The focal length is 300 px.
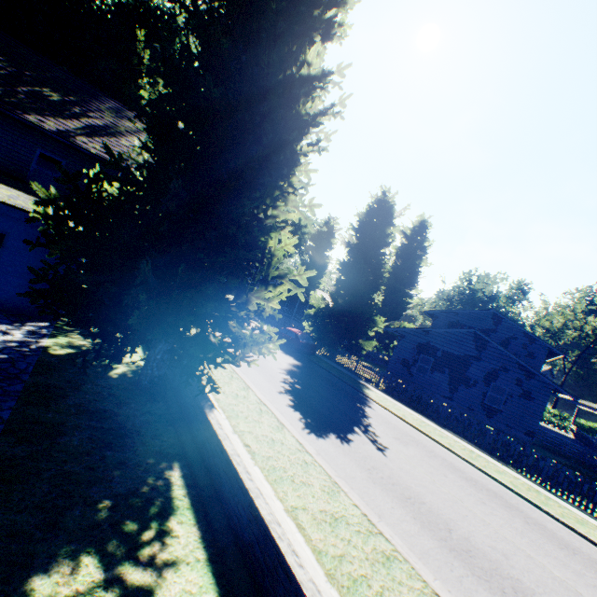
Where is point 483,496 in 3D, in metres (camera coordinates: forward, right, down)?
(9.98, 6.19, 6.63)

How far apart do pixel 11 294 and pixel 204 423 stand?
8853mm

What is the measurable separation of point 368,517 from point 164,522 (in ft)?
13.8

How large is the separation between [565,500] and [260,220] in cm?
1687

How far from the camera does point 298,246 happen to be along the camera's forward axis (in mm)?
53781

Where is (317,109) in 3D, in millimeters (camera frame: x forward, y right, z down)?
(7691, 493, -4867)

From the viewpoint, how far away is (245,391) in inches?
431

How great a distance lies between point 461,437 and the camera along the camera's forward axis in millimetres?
16578

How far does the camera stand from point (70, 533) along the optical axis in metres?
3.88

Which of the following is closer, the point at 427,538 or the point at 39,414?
the point at 39,414

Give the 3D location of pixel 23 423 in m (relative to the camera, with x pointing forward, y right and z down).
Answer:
(5.45, -5.01, 2.27)

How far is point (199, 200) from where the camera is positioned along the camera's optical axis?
7809mm

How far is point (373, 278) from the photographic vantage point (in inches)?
985

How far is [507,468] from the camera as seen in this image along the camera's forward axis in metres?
13.9

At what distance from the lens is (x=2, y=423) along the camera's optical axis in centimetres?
523

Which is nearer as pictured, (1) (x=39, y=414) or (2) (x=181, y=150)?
(1) (x=39, y=414)

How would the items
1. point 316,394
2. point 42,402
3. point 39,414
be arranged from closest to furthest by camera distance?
1. point 39,414
2. point 42,402
3. point 316,394

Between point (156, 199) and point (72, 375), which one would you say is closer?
point (156, 199)

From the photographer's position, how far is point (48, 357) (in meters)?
8.12

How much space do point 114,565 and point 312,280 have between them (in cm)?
5177

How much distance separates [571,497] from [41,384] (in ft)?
64.2

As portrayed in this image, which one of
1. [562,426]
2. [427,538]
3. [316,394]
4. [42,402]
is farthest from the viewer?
[562,426]

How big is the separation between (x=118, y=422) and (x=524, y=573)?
9665mm
